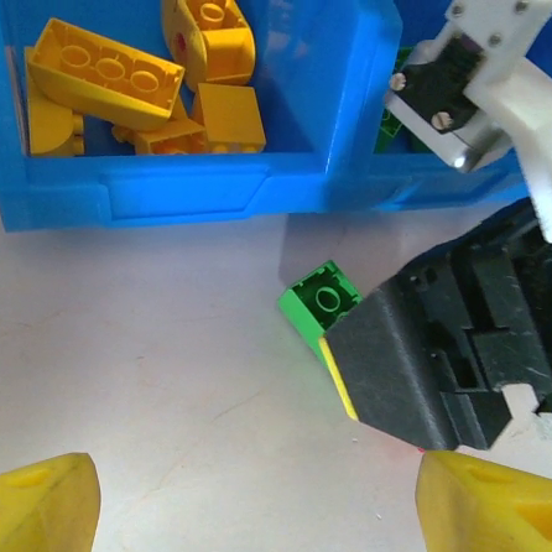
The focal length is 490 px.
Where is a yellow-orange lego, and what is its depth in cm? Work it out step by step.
Location: (104, 79)
Edge pixels: (33, 52), (172, 105)
Size in the image = √((172 − 33)² + (105 − 52)²) = 149 px
Actual size ≈ 6.3 cm
Depth = focal length × actual size / size in the image = 490 × 6.3 / 149 = 20.7 cm
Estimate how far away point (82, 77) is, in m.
0.22
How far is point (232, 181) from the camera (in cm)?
21.5
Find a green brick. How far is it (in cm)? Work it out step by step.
Location: (324, 296)
Edge pixels: (299, 332), (354, 288)
Size in the image = √((354 − 299)² + (332 − 288)²) = 70 px
Actual size ≈ 3.7 cm
Depth = focal length × actual size / size in the image = 490 × 3.7 / 70 = 25.9 cm
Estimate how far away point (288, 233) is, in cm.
27.9
